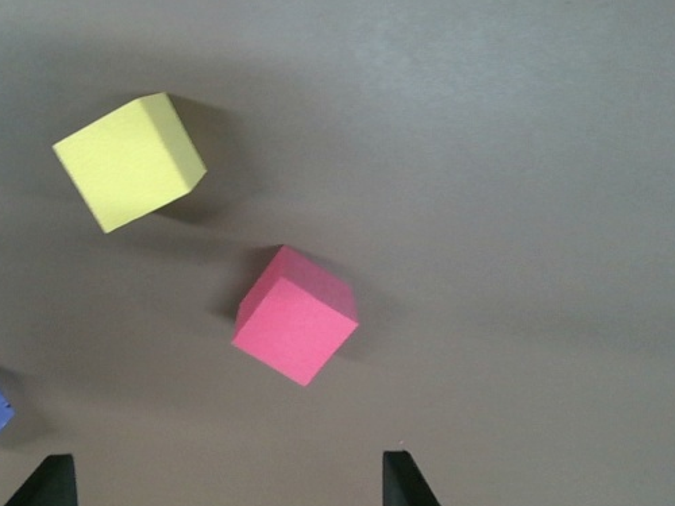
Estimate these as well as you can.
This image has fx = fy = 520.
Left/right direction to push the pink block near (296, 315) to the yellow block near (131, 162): left.
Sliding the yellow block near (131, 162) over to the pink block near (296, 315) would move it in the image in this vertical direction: down.
